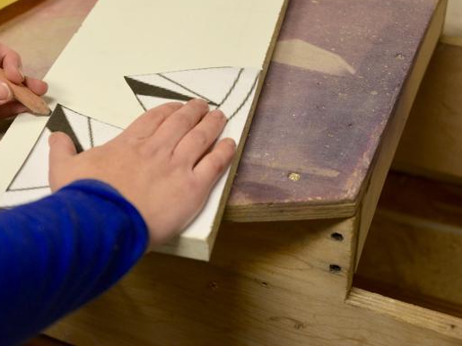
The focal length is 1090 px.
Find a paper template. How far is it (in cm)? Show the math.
Pixel: (149, 96)
Edge pixels: (4, 193), (251, 105)
Size in pixels = √((251 - 4)² + (193 - 105)²) = 262 px
Physical size ≈ 21.1 cm
Distance = focal length × physical size / size in pixels = 1090 × 21.1 / 262 = 87.8 cm
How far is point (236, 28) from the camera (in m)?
0.96
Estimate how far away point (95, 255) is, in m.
0.75
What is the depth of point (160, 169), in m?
0.80
